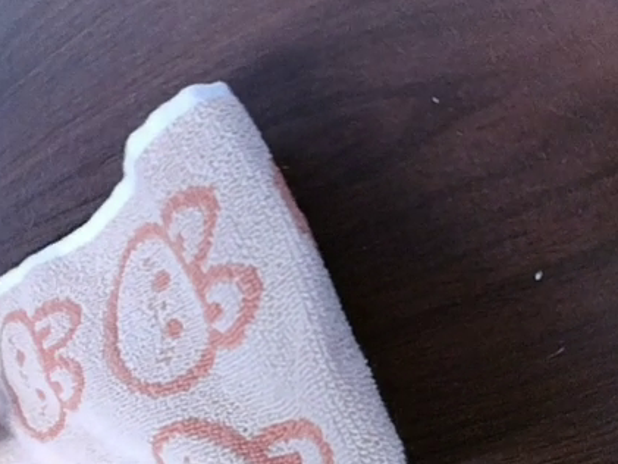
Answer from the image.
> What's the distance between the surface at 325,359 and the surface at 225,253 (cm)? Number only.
3.6
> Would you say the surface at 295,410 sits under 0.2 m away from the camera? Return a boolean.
true
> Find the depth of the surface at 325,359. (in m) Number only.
0.107
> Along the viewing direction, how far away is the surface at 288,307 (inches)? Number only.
4.4
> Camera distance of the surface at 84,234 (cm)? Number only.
15.2
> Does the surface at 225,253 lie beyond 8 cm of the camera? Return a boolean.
true
